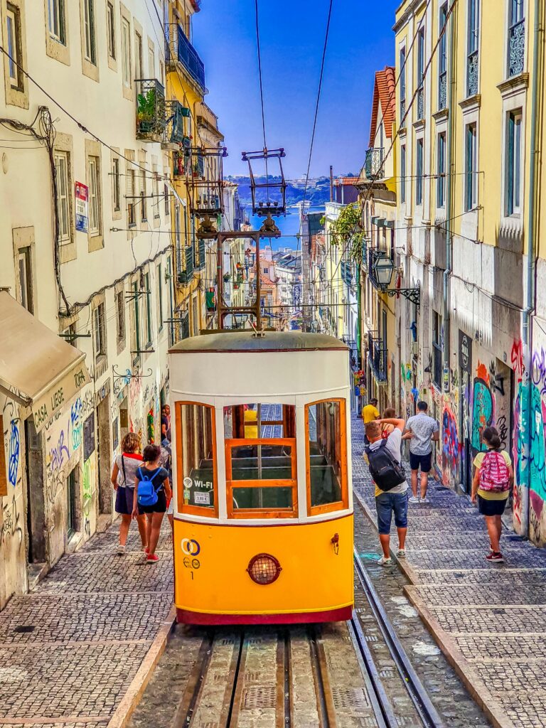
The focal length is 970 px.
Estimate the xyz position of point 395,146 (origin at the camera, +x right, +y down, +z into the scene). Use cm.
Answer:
(337, -600, 2672)

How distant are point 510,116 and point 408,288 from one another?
9535mm

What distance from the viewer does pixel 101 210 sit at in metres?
16.1

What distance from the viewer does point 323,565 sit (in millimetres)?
8164

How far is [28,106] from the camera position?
35.1ft

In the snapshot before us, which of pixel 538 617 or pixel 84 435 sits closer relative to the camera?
pixel 538 617

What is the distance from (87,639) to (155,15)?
814 inches

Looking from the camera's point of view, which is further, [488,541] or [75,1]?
[75,1]

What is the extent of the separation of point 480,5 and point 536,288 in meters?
5.79

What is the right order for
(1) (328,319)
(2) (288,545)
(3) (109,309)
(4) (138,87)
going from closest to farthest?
(2) (288,545), (3) (109,309), (4) (138,87), (1) (328,319)

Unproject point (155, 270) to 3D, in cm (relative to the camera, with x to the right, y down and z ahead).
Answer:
(-286, -228, 2364)

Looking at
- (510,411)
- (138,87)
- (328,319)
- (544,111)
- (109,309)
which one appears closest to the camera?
(544,111)

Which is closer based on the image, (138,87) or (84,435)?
(84,435)

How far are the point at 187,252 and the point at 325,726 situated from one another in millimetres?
24535

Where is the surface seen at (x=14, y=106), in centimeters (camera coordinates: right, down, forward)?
(-270, -268, 1014)

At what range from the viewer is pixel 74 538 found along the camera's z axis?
12734 millimetres

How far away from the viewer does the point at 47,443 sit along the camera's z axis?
11.0m

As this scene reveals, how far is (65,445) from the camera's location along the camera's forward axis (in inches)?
476

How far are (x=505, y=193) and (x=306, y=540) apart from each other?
274 inches

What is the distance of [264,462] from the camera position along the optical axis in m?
8.16

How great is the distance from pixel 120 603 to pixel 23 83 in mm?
5616

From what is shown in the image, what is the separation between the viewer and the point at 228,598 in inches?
321

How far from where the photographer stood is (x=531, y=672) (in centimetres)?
689
